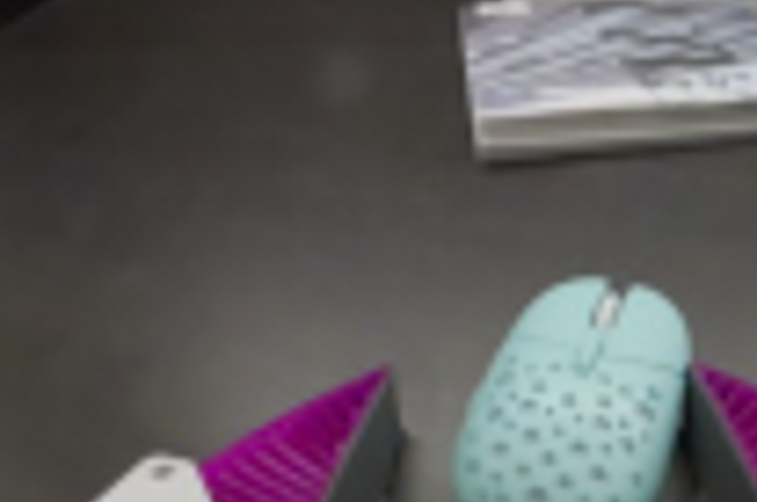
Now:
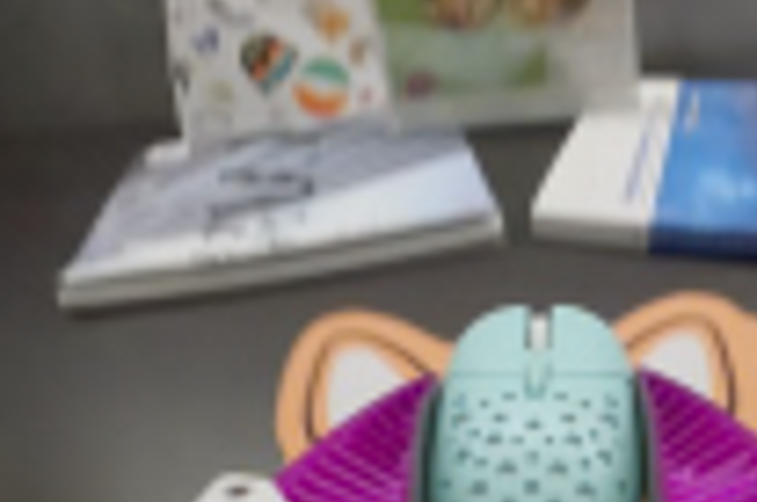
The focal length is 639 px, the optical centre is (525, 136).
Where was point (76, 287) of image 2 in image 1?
[500, 130]
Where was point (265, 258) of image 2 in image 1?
[738, 108]
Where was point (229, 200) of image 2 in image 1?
[641, 55]
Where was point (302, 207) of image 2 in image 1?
[737, 68]
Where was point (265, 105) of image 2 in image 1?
out of view
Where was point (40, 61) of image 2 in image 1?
out of view
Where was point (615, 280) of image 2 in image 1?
out of view
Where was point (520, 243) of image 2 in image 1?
out of view
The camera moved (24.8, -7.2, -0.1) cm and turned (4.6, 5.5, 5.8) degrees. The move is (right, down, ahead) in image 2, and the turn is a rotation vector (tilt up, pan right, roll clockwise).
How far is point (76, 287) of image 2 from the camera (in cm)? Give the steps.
Same point in image 1: (500, 130)
Lens distortion: too large to triangulate
Depth by eye ≈ 33.0 cm
